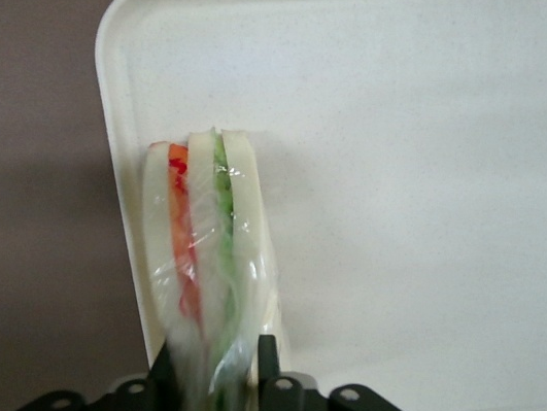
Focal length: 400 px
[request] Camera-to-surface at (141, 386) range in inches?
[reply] 4.6 inches
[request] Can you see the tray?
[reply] Yes
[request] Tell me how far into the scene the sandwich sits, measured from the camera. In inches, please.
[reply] 5.5 inches
